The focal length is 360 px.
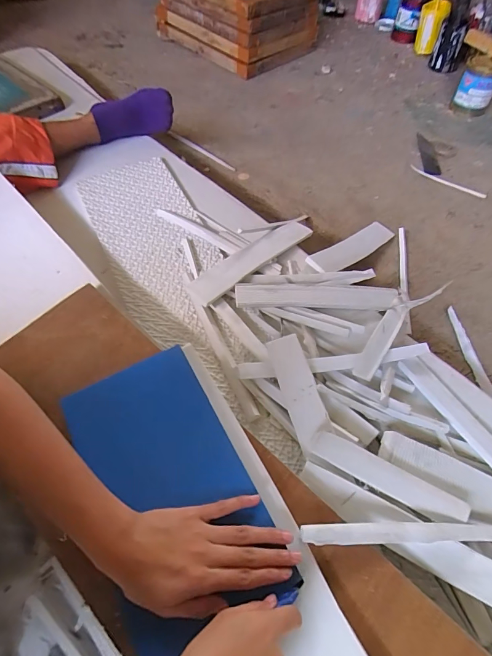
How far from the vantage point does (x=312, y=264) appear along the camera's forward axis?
65.8cm

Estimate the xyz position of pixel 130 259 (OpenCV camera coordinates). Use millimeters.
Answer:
(-210, -126, 663)

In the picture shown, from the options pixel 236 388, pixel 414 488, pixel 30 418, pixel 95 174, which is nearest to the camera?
pixel 30 418

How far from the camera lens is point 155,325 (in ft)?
1.931

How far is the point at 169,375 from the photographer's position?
1.461ft

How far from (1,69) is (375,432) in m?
1.329

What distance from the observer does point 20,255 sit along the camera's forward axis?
63.3cm

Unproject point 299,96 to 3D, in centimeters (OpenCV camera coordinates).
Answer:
(18.1, -77.8, 119.1)

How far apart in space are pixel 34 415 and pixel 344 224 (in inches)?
29.29

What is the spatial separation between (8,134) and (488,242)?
1044 mm

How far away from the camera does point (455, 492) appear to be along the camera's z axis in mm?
422

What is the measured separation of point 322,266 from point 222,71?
39.96 inches

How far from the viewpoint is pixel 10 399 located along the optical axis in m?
0.290

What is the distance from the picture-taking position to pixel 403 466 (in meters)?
0.429

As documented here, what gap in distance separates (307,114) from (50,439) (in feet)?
3.860

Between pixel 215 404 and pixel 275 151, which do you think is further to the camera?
pixel 275 151

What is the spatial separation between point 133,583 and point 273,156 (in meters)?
0.979

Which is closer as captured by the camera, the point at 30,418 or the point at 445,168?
the point at 30,418

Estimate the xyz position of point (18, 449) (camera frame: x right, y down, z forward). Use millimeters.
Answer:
(-179, 95, 292)

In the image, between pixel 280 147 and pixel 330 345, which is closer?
pixel 330 345

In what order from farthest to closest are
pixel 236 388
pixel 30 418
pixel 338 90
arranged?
pixel 338 90
pixel 236 388
pixel 30 418

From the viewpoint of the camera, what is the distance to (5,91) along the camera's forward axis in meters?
0.952

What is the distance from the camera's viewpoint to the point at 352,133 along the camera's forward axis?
1.064 metres
